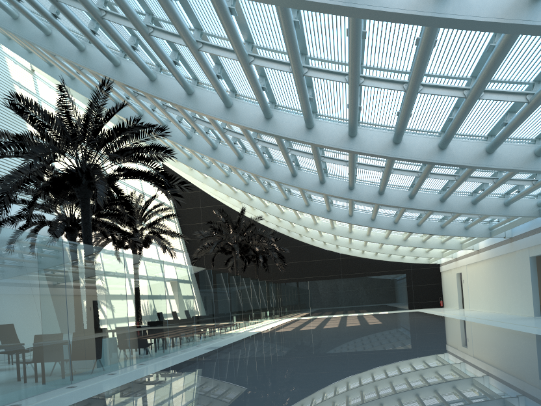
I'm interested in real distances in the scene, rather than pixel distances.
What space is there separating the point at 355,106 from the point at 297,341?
9.09 m

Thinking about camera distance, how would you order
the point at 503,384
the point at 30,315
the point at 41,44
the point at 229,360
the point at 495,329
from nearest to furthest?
the point at 503,384 → the point at 30,315 → the point at 229,360 → the point at 41,44 → the point at 495,329

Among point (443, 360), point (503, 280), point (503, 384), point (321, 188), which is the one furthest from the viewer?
point (503, 280)

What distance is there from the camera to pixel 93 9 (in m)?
10.4

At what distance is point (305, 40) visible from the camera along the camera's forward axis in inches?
375

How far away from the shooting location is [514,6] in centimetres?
643

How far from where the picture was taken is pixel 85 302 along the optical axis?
10.8 metres

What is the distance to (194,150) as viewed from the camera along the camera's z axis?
19629 millimetres

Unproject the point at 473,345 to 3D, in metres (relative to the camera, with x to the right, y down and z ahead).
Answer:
(4.54, 3.17, 12.47)

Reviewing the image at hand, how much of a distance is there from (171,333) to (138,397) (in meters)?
7.87

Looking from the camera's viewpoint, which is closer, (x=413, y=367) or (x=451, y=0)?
(x=451, y=0)

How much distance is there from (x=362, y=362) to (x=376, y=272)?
3255 centimetres

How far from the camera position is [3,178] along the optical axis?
1256 cm

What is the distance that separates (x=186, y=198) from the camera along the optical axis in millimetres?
45386

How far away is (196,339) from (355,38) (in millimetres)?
12629

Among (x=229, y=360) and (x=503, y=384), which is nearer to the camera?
(x=503, y=384)

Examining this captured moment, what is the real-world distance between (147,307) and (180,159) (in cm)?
1286

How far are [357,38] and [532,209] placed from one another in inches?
477

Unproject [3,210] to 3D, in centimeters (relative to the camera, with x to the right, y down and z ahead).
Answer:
(-620, 17, 1317)

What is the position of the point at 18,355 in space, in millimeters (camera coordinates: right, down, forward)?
(-3867, 2314, 8363)

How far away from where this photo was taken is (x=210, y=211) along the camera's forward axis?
44964 mm

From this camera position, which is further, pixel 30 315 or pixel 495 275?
pixel 495 275

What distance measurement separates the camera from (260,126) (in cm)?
1306
